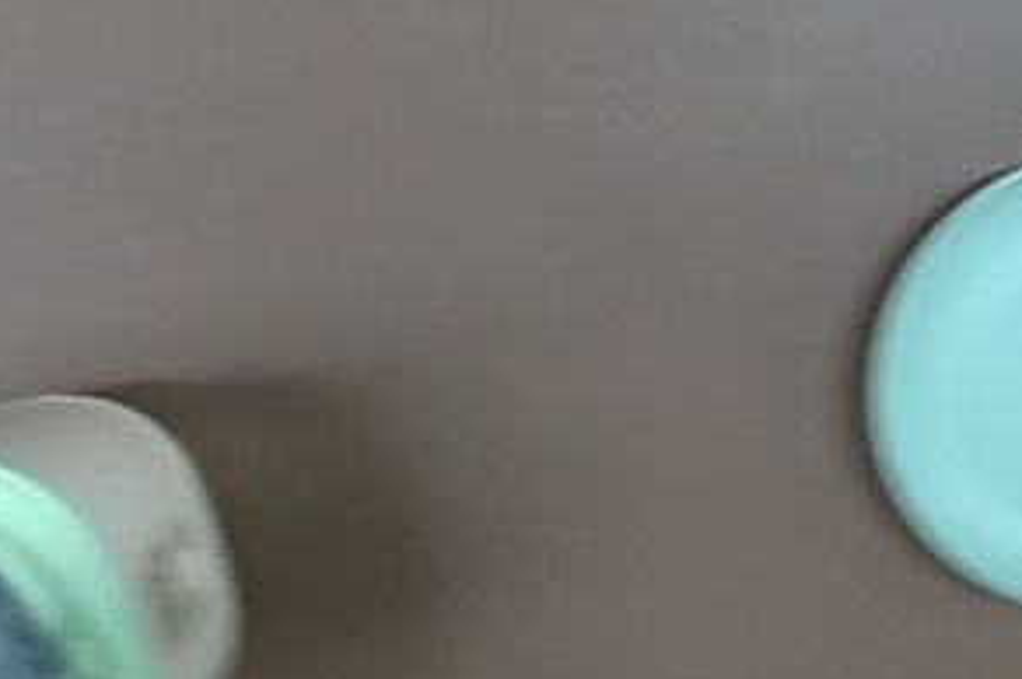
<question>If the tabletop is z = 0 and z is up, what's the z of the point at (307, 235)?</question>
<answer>0.000 m.</answer>
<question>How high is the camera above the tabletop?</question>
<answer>0.587 m.</answer>
